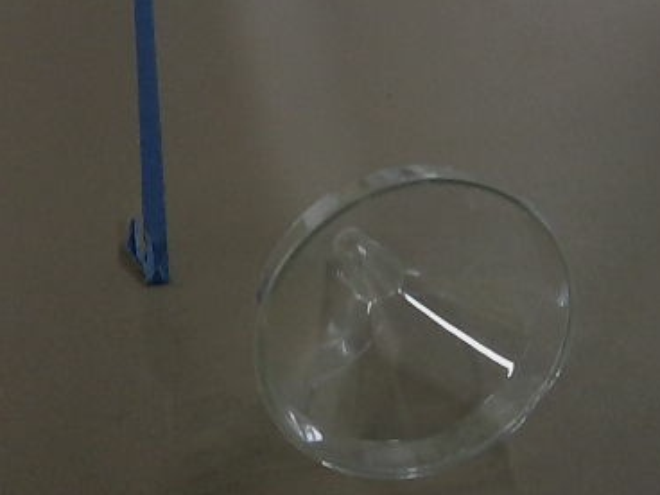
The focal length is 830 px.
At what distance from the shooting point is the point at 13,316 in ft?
1.130

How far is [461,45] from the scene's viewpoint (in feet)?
1.501

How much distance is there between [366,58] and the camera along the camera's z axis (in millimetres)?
449

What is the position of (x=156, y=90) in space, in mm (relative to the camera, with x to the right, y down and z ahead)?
(-86, -78, 429)

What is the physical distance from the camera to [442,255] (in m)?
0.366

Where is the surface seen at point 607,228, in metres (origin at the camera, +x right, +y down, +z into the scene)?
(0.128, -0.009, 0.377)

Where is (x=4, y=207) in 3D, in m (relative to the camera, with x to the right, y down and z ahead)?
(-0.143, -0.017, 0.381)

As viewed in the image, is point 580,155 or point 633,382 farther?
point 580,155

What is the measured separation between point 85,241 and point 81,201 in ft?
0.076

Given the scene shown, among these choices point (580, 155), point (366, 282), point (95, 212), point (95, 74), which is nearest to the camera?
point (366, 282)

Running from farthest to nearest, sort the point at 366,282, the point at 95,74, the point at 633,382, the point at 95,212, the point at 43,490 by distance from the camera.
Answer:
1. the point at 95,74
2. the point at 95,212
3. the point at 366,282
4. the point at 633,382
5. the point at 43,490

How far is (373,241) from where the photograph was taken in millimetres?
371

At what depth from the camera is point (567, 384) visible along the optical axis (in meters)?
0.325

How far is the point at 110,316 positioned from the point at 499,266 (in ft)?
0.543

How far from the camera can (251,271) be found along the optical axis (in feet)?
1.180

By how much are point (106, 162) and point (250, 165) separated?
0.066m

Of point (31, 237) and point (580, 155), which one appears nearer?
point (31, 237)

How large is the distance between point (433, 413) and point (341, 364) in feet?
0.136

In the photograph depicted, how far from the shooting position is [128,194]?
15.22 inches

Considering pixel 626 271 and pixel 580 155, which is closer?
pixel 626 271

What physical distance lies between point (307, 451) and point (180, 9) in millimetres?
273

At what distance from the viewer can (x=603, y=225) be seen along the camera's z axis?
1.242 feet

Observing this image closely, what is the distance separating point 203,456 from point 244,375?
0.036 m
